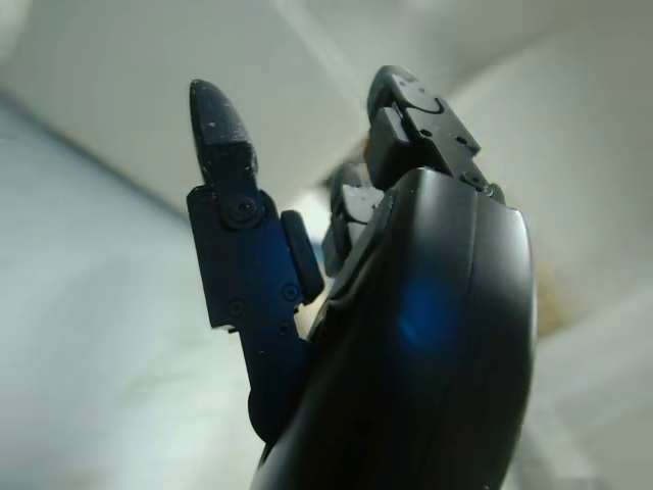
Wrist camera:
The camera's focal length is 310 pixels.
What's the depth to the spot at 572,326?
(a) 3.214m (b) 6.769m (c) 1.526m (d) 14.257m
a
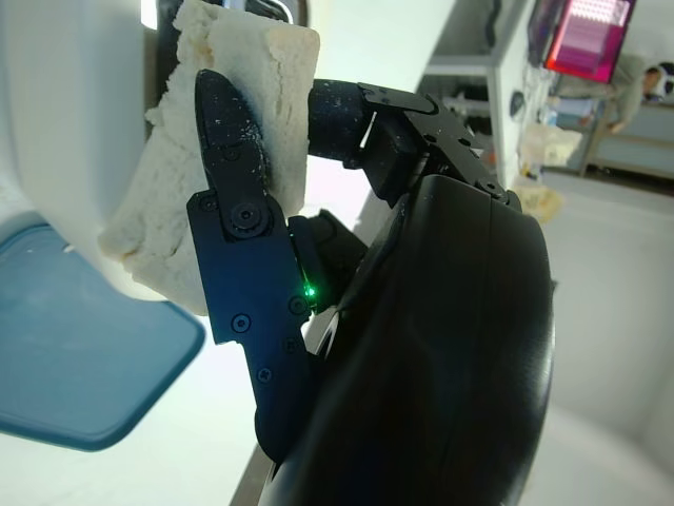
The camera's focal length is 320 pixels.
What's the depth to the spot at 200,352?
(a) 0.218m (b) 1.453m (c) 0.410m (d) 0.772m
c
